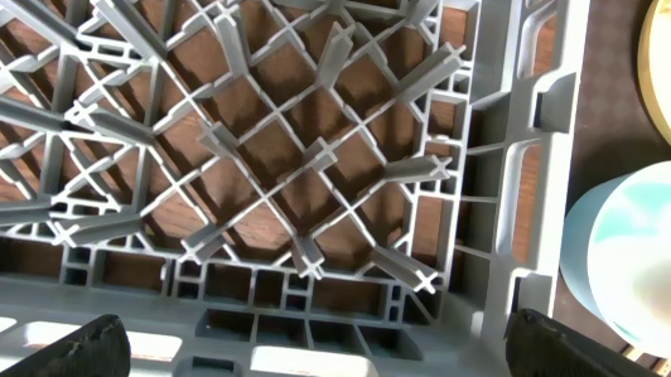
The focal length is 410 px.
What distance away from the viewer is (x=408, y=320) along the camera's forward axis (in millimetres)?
270

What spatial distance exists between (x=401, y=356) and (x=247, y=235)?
0.395 ft

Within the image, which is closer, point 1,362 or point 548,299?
point 1,362

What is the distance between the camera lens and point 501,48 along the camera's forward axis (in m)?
0.24

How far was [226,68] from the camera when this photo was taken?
0.26 m

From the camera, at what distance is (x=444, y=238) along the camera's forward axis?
27.6cm

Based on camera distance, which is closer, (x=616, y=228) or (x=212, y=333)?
(x=212, y=333)

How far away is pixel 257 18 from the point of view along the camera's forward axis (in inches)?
10.31

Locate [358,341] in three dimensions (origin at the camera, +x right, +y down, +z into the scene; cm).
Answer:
(1.3, 8.8, 23.7)

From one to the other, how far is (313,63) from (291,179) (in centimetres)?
7.5

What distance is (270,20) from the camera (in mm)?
263

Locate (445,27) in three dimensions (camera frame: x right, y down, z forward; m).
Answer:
(0.074, -0.108, 0.278)

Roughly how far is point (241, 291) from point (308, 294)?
4.4cm

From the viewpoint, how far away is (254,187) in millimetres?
252

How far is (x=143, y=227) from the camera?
0.25 meters

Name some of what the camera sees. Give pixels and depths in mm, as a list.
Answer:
- light-blue bowl (651, 265): 235 mm
- grey dishwasher rack (285, 175): 266 mm

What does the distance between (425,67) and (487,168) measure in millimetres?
80

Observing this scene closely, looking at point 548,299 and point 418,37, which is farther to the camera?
point 418,37
